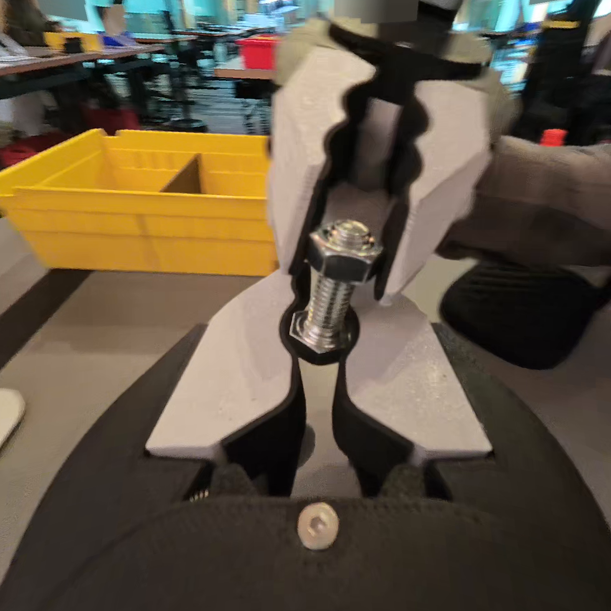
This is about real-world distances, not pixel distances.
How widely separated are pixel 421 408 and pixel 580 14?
3158mm

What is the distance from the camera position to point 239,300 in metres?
0.104

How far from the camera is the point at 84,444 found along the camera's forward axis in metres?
0.067

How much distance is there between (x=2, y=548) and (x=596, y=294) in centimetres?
52.0

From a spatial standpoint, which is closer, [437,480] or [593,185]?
[437,480]

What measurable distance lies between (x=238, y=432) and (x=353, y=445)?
24 millimetres

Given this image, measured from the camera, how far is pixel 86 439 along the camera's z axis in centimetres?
6.8

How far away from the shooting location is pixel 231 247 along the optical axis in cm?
36.3

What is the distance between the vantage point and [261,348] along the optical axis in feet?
0.284

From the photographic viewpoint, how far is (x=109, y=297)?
1.192 ft

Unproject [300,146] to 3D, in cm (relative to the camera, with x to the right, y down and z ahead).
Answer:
(-0.1, -4.1, 8.6)

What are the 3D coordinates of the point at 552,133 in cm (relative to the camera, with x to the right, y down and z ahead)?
(79.2, -55.2, 102.0)

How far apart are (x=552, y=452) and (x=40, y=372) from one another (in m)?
0.351

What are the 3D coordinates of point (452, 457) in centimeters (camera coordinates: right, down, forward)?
(2.7, 2.8, 6.2)

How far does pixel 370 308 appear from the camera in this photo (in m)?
0.099

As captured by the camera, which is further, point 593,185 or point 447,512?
point 593,185

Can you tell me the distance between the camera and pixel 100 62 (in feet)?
9.039

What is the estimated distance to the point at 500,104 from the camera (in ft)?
0.378

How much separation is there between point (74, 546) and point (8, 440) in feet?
0.866

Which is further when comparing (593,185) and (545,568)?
(593,185)

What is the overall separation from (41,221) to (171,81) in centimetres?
481.1
